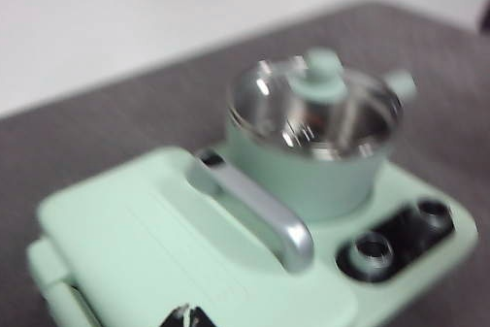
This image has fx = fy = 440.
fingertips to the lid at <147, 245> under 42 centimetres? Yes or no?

Yes

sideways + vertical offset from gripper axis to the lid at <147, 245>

Left 3.2 centimetres, down 7.9 centimetres

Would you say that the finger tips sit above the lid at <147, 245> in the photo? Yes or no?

No

